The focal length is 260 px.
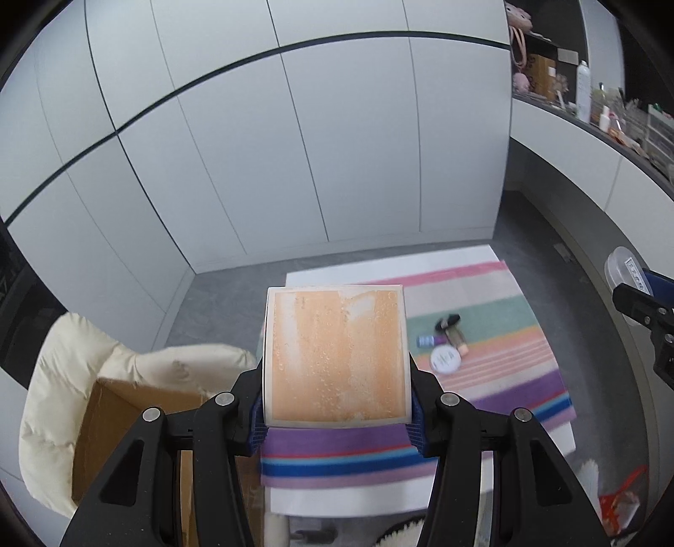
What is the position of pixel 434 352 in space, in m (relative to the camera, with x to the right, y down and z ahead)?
(0.179, 0.124, 0.436)

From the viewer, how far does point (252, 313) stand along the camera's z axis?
1.214 meters

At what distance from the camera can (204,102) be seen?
0.769m

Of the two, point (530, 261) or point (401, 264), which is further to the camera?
point (530, 261)

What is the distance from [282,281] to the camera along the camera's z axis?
4.355 ft

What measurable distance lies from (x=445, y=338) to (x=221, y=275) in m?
1.353

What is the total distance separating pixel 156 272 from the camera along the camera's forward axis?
116.5 cm

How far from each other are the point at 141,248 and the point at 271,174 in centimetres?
77.9

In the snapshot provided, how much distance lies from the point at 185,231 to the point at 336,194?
2.875ft

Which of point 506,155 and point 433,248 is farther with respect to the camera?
point 433,248

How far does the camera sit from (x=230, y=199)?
1.141 m

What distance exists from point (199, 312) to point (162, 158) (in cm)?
84.5

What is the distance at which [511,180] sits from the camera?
152.2cm

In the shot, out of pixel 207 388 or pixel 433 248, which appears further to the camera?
pixel 433 248

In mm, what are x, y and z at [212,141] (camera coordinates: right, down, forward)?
(-535, -626, 910)

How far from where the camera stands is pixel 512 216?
4.474 ft

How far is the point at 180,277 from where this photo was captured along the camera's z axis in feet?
4.493

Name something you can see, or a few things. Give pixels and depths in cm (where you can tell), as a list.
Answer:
- beige tube (456,338): 44.1 cm
- round white jar (444,360): 42.1 cm
- square box (337,358): 8.5 cm
- cream padded cushion (63,378)
- grey floor (219,294): 135.1 cm
